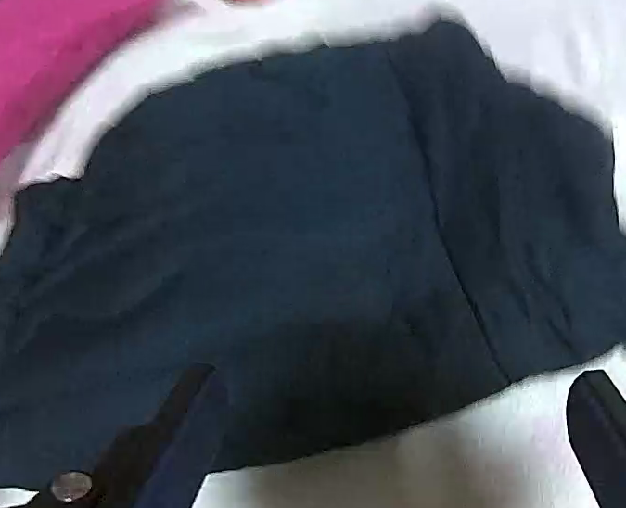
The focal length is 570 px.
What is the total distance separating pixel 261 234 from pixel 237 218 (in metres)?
0.025

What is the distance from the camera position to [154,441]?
92 mm

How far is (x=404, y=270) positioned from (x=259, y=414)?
3.97 inches

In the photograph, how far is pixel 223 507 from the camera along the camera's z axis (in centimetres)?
29.8

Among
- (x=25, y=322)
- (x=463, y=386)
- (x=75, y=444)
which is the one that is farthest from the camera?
(x=25, y=322)

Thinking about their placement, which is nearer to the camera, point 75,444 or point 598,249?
point 598,249

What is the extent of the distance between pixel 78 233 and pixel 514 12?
438mm

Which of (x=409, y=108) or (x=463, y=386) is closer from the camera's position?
(x=463, y=386)

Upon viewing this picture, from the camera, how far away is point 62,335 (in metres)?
0.341

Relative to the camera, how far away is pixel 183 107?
1.407ft

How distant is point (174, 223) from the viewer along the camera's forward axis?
0.357m

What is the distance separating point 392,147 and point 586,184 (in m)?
0.114

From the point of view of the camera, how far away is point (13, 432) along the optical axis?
1.075ft

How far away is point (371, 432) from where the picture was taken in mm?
254

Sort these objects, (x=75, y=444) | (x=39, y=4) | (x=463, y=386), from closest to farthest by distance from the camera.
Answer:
(x=463, y=386)
(x=75, y=444)
(x=39, y=4)

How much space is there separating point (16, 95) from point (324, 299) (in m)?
0.557

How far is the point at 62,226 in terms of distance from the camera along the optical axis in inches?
17.51

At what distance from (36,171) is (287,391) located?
60.0 cm

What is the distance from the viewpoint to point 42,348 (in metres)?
0.344

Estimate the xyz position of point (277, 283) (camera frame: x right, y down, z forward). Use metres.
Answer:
(-0.018, 0.015, 0.297)

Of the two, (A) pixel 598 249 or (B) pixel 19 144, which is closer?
(A) pixel 598 249

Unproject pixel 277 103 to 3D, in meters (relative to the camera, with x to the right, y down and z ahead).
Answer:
(-0.026, -0.107, 0.399)

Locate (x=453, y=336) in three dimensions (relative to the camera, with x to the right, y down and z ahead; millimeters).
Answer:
(61, 36, 244)
